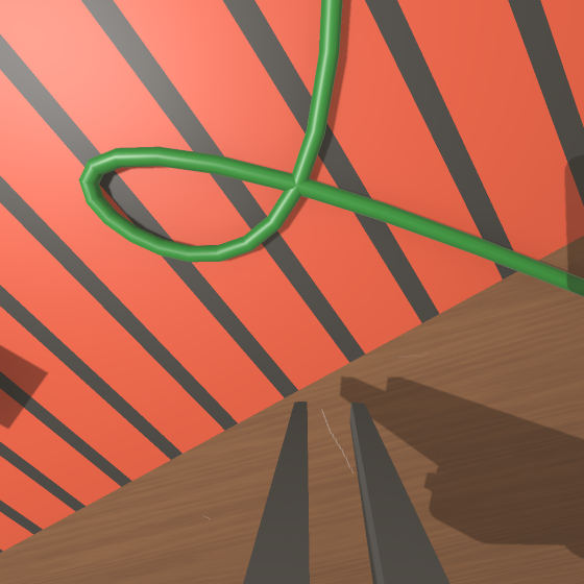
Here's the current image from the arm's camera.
Is it point (346, 438) or point (458, 44) that's closer to the camera? Answer in a sentence.
I'd say point (458, 44).
Is it point (415, 405) or point (350, 181) that's closer to the camera? Answer in a sentence.
I'd say point (350, 181).
Is it point (193, 277) or point (421, 0) that's closer to the camera? Answer in a sentence.
I'd say point (421, 0).
Point (350, 181) and point (346, 438): distance, in cm? Answer in a sentence.
My estimate is 12.0 cm.
how far away is point (413, 154) from the camera in this shot
Answer in cm. Tell me briefly.
Somewhere near 12.6 cm.
Not the pixel distance, the real one: how far is point (413, 154) from point (421, 0), in cm? Tell me briefly.
4.2 cm
